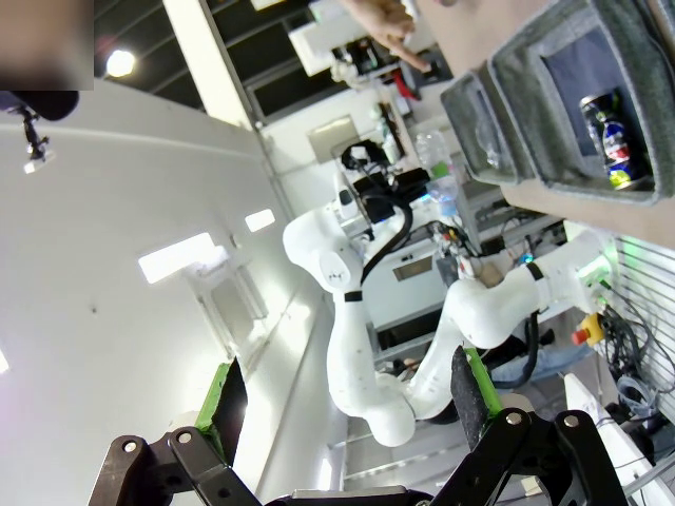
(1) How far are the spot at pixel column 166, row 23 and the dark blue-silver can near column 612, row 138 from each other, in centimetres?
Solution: 579 cm
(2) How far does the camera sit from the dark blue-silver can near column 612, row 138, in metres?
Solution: Approximately 0.33 m.
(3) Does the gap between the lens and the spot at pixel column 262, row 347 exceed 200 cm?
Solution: yep
